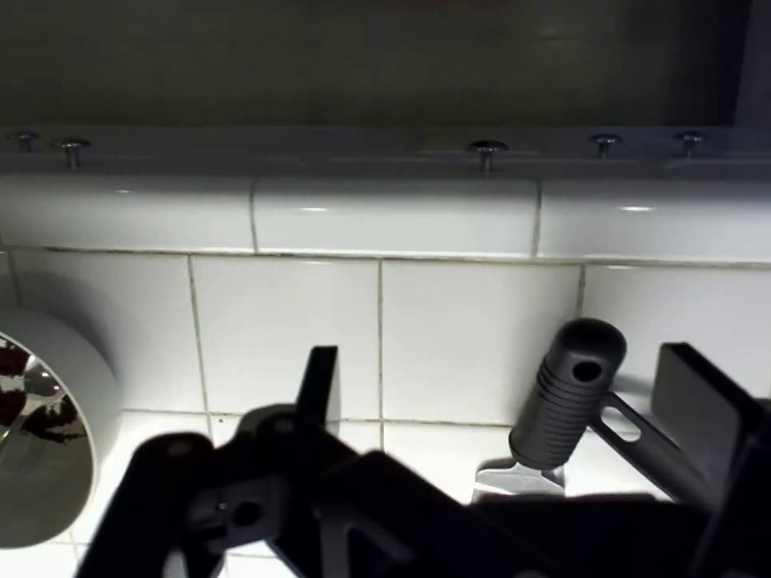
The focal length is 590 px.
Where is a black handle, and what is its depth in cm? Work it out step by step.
Position in the image: (585, 356)
Endpoints: (536, 380), (599, 410)
Size in pixels = sqrt((599 - 536)^2 + (410 - 380)^2) = 70 px
Actual size: about 3.6 cm
Distance = focal length * actual size / size in pixels = 590 * 3.6 / 70 = 30.3 cm
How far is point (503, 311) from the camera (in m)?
0.34
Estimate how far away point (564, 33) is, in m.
1.13
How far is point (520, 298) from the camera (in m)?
0.34
